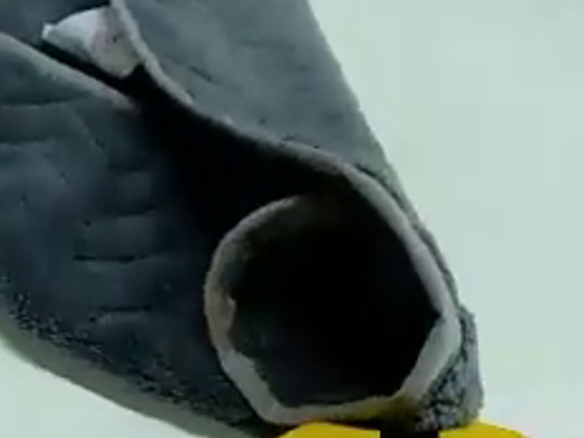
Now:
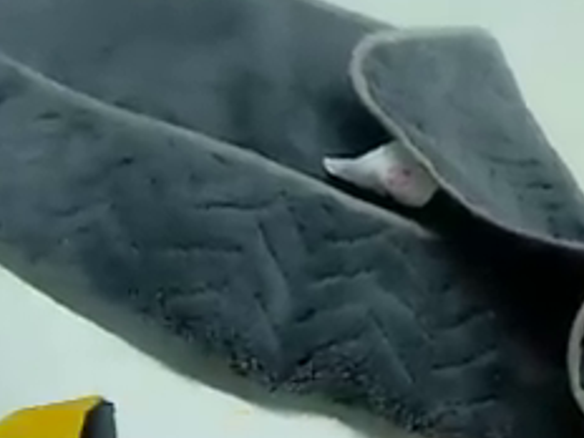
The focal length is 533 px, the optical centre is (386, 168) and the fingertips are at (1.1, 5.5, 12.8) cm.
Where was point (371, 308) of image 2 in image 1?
[24, 179]
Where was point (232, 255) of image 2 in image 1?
out of view
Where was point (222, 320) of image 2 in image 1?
out of view
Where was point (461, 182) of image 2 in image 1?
[179, 53]
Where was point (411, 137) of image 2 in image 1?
[132, 2]
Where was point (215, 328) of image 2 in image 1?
out of view
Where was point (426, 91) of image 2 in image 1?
out of view
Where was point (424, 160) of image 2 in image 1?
[131, 24]
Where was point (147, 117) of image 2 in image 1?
out of view
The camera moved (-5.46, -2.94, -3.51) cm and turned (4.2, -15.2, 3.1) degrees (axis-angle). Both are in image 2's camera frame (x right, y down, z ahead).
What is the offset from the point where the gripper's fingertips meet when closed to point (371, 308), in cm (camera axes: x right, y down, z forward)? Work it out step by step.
Same point in image 1: (24, 179)
Lens distortion: too large to triangulate
Depth ≈ 16.7 cm
Right of the camera = (x - centre x) · depth / focal length = (371 - 386) · 16.7 / 533 = -0.5 cm
Down from the camera = (y - centre y) · depth / focal length = (308 - 168) · 16.7 / 533 = 4.4 cm
From the fingertips = (right, down, depth) - fingertips = (-0.5, 4.4, 16.7) - (1.1, 5.5, 12.8) = (-1.6, -1.1, 3.9) cm
Between the fingers? no
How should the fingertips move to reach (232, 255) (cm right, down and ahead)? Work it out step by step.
Same point in image 1: out of view, so can't triangulate
Depth ≈ 16.8 cm
Right of the camera ≈ -5.1 cm
Down from the camera ≈ 2.9 cm
From the fingertips = (right, down, depth) - fingertips = (-5.1, 2.9, 16.8) - (1.1, 5.5, 12.8) = (-6.2, -2.6, 4.0) cm
Between the fingers? no
